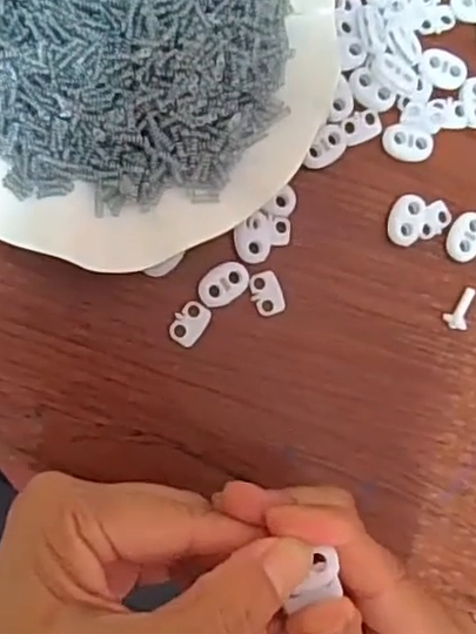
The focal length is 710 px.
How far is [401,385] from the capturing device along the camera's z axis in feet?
1.057

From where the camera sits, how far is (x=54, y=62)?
275 millimetres

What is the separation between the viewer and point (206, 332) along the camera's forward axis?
30.4 cm

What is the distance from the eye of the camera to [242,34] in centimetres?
28.6

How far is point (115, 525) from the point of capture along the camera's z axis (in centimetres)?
20.3

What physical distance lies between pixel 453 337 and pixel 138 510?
18.0 cm

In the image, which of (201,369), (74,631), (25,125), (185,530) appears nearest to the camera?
(74,631)

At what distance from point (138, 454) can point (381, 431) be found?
0.107 meters

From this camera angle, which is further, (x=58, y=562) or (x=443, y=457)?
(x=443, y=457)

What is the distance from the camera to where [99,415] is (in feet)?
0.968

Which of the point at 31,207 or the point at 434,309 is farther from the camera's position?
the point at 434,309

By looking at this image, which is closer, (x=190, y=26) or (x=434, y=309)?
(x=190, y=26)

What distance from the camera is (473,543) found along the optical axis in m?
0.326

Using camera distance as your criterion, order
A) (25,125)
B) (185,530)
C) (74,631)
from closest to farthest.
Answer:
1. (74,631)
2. (185,530)
3. (25,125)

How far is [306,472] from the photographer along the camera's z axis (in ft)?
1.019

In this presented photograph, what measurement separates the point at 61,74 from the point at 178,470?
16.8cm

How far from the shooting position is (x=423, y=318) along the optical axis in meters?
0.325

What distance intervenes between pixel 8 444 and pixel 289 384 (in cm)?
12.1

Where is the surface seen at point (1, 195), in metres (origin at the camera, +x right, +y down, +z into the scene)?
(-0.093, -0.048, 0.275)

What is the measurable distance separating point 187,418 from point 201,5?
16.8cm

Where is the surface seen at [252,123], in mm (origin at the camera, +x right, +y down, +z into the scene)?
(6, -79, 292)

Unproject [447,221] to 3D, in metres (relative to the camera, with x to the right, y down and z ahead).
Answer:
(0.093, -0.043, 0.325)

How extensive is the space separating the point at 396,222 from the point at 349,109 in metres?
0.054
